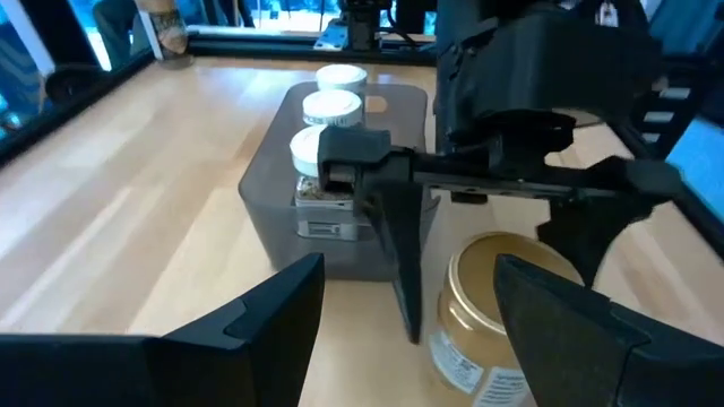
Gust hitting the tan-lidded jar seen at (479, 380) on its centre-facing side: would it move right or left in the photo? right
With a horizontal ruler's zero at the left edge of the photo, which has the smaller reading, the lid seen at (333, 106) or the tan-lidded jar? the lid
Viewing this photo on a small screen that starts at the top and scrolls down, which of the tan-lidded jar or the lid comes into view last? the tan-lidded jar
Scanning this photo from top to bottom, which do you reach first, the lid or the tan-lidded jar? the lid
